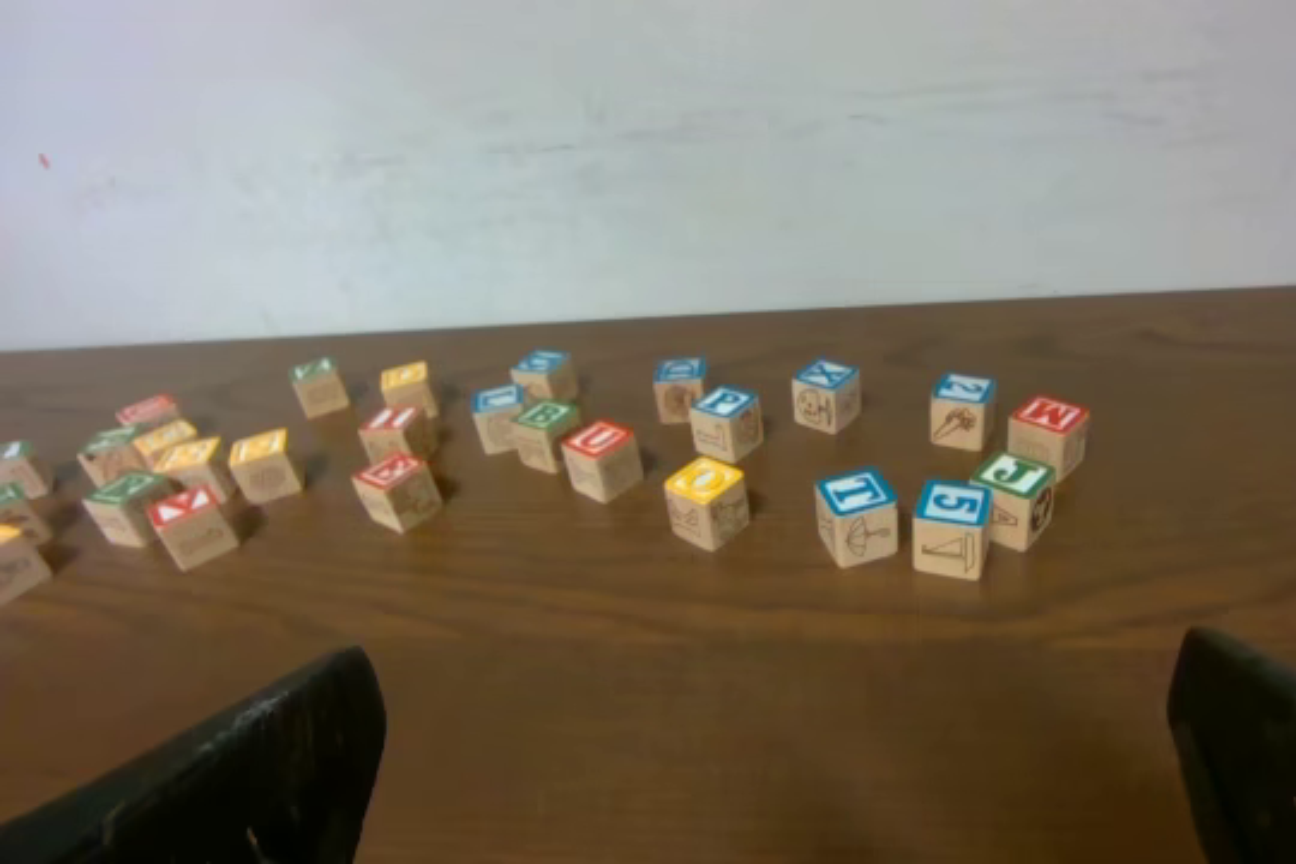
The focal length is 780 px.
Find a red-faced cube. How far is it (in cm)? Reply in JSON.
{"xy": [606, 469], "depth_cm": 41.4}
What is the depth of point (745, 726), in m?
0.29
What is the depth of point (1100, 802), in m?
0.25
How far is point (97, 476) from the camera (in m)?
0.48
